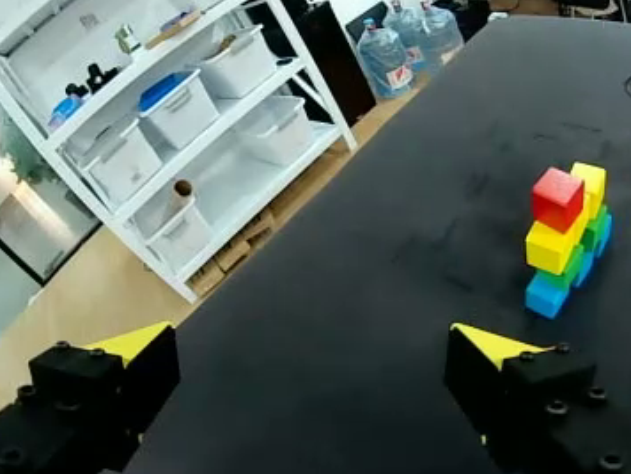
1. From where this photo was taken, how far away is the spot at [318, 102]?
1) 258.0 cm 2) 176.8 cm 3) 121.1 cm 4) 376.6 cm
2) 176.8 cm
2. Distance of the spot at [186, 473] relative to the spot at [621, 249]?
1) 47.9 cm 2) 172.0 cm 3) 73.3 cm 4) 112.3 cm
1) 47.9 cm
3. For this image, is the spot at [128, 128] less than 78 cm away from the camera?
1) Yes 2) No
2) No
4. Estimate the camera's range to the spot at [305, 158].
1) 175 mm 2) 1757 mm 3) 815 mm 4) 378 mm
2) 1757 mm
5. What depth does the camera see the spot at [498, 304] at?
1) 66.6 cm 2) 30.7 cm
2) 30.7 cm
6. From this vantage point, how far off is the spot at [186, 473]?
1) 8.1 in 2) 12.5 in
2) 12.5 in
